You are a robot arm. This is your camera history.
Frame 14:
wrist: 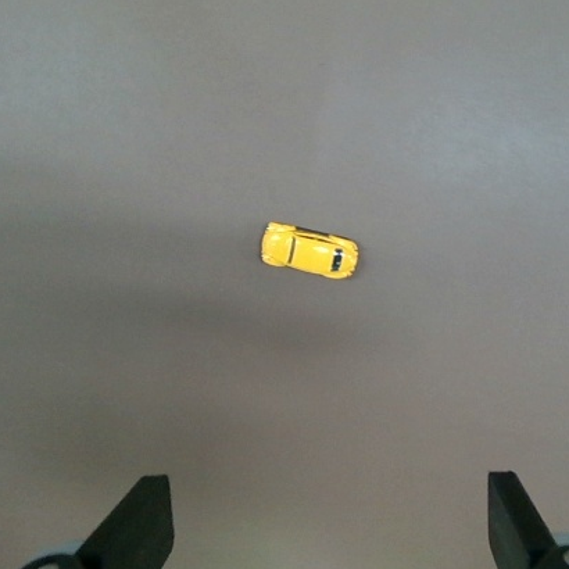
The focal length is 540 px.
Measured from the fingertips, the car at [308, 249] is 42 cm away.
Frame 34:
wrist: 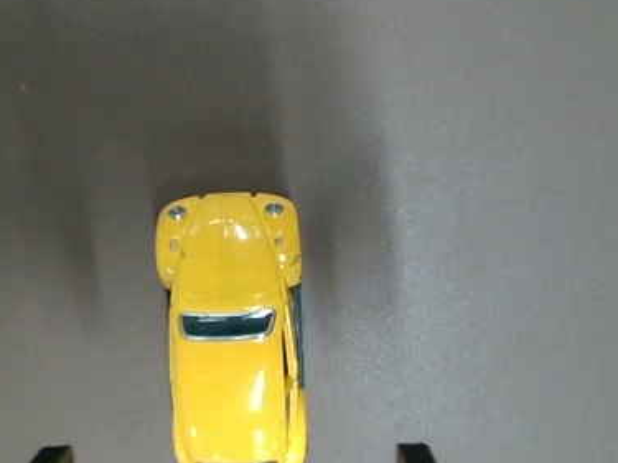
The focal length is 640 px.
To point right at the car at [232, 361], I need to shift 0 cm to the left and 2 cm up.
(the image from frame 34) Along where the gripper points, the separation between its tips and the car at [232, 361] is 2 cm.
